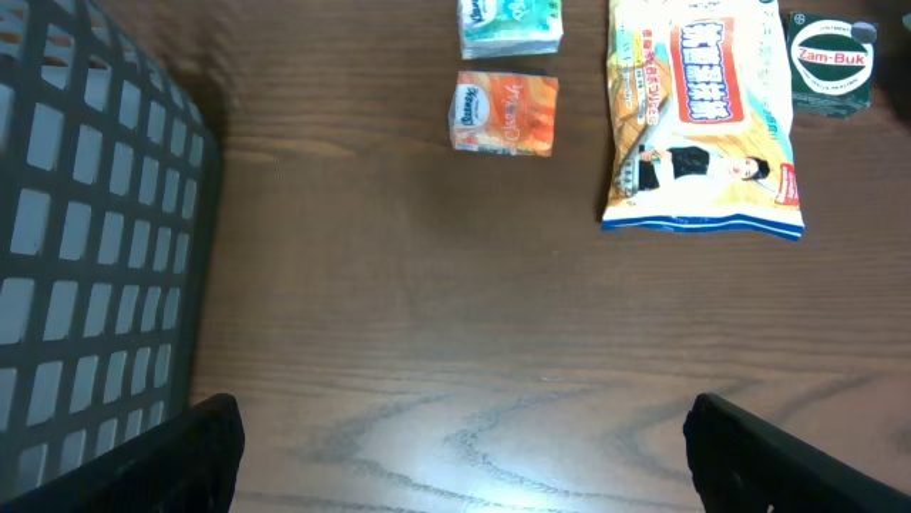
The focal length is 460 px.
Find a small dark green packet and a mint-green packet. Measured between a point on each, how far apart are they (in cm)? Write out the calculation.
Small dark green packet: at (830, 43), depth ≈ 32.2 cm
Mint-green packet: at (507, 27), depth ≈ 32.9 cm
Offset in the image plane ≈ 22.7 cm
Depth offset = 32.9 − 32.2 = 0.7 cm
Straight-line distance = √(offset in the image plane² + depth offset²) = √(22.7² + 0.7²) = 22.7 cm
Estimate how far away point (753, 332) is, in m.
0.33
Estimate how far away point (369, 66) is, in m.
0.36
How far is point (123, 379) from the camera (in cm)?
24.8
